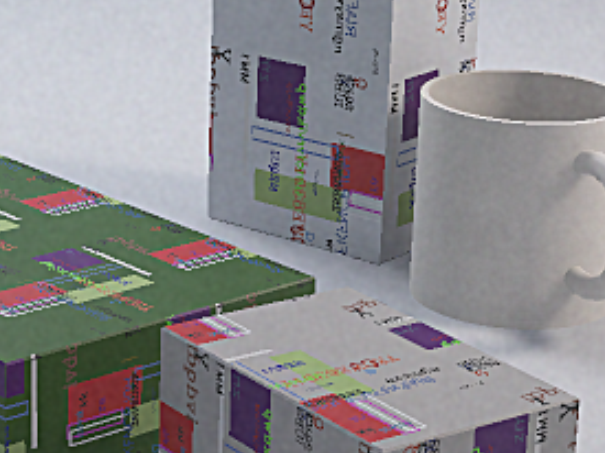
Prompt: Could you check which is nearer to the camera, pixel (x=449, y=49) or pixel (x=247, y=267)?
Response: pixel (x=247, y=267)

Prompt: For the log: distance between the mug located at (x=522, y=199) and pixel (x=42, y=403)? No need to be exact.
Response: 244 millimetres

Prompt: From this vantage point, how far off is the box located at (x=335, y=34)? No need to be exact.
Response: 946 millimetres

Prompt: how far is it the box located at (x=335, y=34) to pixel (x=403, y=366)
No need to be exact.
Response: 301 millimetres

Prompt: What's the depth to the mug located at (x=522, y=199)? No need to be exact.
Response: 875 millimetres

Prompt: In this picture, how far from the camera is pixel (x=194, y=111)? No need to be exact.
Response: 1191 millimetres

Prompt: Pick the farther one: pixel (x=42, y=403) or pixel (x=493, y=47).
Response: pixel (x=493, y=47)

